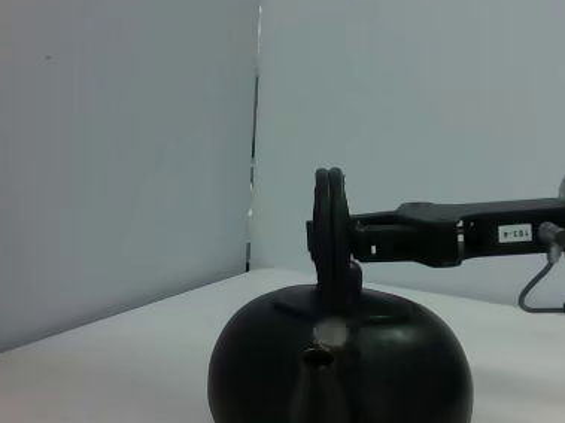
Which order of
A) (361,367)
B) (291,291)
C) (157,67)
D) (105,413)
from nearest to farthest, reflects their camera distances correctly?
(361,367)
(291,291)
(105,413)
(157,67)

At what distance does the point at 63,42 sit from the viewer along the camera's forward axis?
0.664 metres

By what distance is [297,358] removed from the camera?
0.431m

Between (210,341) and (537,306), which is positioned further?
(537,306)

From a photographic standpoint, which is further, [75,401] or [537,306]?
[537,306]

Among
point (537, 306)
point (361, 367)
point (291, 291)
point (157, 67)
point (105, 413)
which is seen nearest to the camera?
point (361, 367)

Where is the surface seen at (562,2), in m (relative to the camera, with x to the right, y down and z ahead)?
(0.244, -0.184, 0.807)

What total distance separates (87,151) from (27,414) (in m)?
0.239

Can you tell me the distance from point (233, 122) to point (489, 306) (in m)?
0.300

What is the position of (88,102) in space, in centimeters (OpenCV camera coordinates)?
(-15.0, -8.5, 69.6)

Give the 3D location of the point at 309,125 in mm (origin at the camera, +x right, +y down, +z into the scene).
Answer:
(27, -87, 916)

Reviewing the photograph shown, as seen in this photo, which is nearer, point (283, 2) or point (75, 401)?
point (75, 401)

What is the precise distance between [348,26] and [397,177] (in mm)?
157

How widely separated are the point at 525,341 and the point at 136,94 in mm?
372

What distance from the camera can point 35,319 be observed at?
0.670 meters

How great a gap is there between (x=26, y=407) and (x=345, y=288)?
0.719 ft

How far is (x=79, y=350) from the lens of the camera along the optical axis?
25.68 inches

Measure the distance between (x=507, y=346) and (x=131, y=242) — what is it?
31.5 cm

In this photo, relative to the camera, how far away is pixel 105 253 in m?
0.737

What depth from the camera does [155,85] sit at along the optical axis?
2.532 feet

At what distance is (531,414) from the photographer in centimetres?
57.1

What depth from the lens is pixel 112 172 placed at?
732 mm

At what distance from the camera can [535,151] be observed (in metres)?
0.833
